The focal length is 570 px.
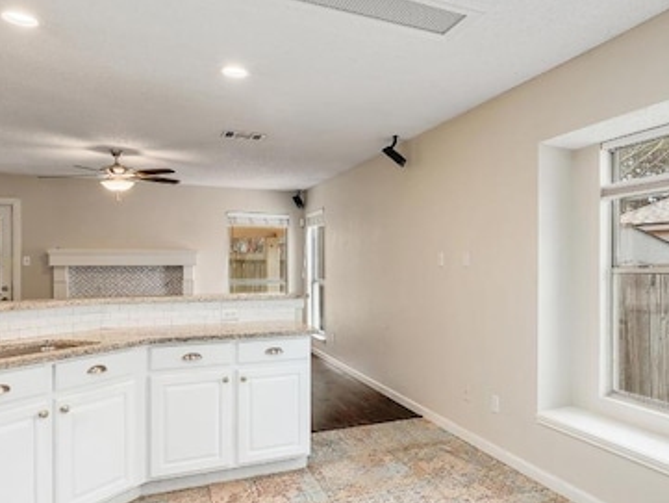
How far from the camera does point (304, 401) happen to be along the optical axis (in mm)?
3691

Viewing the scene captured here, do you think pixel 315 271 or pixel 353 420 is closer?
pixel 353 420

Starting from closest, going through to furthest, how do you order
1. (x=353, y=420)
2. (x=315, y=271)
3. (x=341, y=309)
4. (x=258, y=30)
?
(x=258, y=30) → (x=353, y=420) → (x=341, y=309) → (x=315, y=271)

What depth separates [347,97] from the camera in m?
3.97

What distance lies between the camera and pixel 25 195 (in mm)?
7731

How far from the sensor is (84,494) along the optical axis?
2960 millimetres

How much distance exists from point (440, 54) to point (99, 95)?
235 centimetres

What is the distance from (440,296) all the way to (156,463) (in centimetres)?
237

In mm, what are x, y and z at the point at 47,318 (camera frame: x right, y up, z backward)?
(-1680, -418, -3671)

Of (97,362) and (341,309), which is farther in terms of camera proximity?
(341,309)

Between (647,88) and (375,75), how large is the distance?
1.57 m

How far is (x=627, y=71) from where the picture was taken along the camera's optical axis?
8.76 feet

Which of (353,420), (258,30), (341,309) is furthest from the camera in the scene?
(341,309)

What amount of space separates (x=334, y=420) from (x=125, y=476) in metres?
1.96

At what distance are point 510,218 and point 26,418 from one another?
9.24 ft

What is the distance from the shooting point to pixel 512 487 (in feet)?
10.3

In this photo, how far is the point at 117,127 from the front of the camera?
16.6 ft

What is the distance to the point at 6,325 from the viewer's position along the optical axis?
350 centimetres

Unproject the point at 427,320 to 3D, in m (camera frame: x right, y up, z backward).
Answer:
(0.80, -0.59, -4.75)

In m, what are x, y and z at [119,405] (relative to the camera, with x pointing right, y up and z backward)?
(-1.14, -0.84, -3.21)

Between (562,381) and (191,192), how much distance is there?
6.21 m

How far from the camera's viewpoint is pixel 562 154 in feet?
11.1
